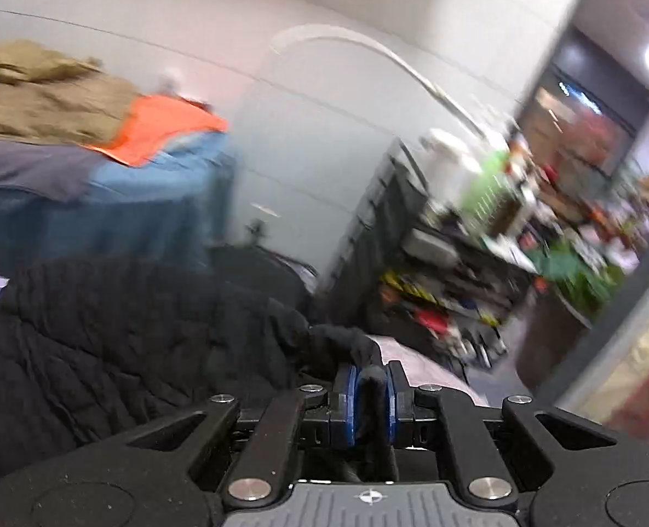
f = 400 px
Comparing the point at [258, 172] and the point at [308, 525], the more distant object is the point at [258, 172].
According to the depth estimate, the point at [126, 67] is 1.208 m from the camera.
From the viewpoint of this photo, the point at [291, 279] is 1.159 m away.
